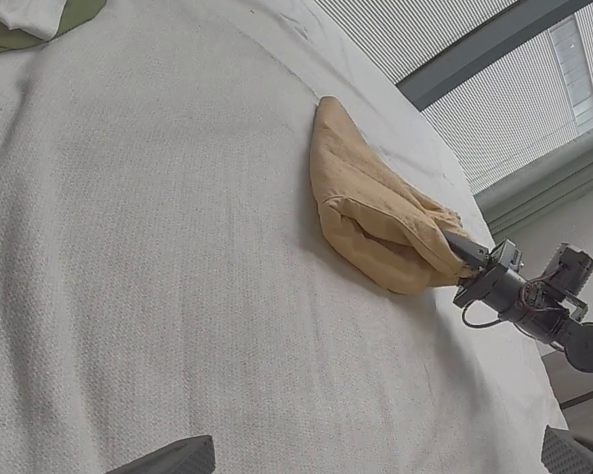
more distant: the point at <566, 1> or the point at <337, 106>: the point at <566, 1>
true distance the point at <558, 378> to the point at <440, 46>: 219.9 cm
the point at <238, 234> or the point at <558, 378> in front: the point at <238, 234>
nearer of the point at <292, 183> and the point at <440, 46>: the point at <292, 183>
distance from the point at <337, 106> to the point at <238, 234>: 29.8 cm
